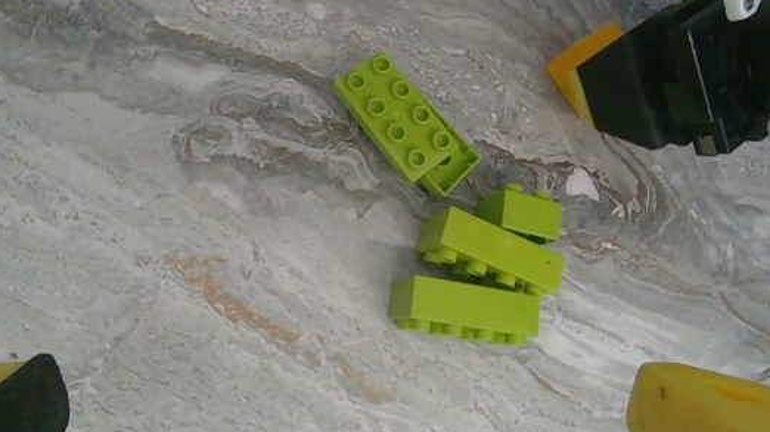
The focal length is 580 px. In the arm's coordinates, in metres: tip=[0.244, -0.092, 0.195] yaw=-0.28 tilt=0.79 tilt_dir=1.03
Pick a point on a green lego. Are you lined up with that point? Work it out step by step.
Green lego: pixel (435, 305)
Spot straight below the gripper: (239, 372)
Gap right in the image ~ 0.082 m
Gap up in the image ~ 0.029 m
Image right, in the arm's axes = (cos(yaw), sin(yaw)) = (cos(-0.28), sin(-0.28)) = (0.961, -0.276)
Image up, in the arm's axes = (-sin(yaw), cos(yaw)) = (0.276, 0.961)
Move = gap right * image right + gap up * image up = 0.082 * (0.961, -0.276) + 0.029 * (0.276, 0.961) = (0.087, 0.005) m
New position = tip + move = (0.244, -0.092) + (0.087, 0.005) = (0.331, -0.087) m
Distance to move = sqrt(0.087**2 + 0.005**2) = 0.087 m
Lined up (within 0.02 m)? 0.087 >= 0.02, so no
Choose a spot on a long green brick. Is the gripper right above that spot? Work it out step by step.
Long green brick: pixel (459, 239)
Spot straight below the gripper: (239, 372)
Gap right in the image ~ 0.095 m
Gap up in the image ~ 0.060 m
Image right, in the arm's axes = (cos(yaw), sin(yaw)) = (cos(-0.28), sin(-0.28)) = (0.961, -0.276)
Image up, in the arm's axes = (-sin(yaw), cos(yaw)) = (0.276, 0.961)
Move = gap right * image right + gap up * image up = 0.095 * (0.961, -0.276) + 0.060 * (0.276, 0.961) = (0.108, 0.031) m
New position = tip + move = (0.244, -0.092) + (0.108, 0.031) = (0.352, -0.061) m
Distance to move = sqrt(0.108**2 + 0.031**2) = 0.112 m
Lined up (within 0.02 m)? 0.112 >= 0.02, so no
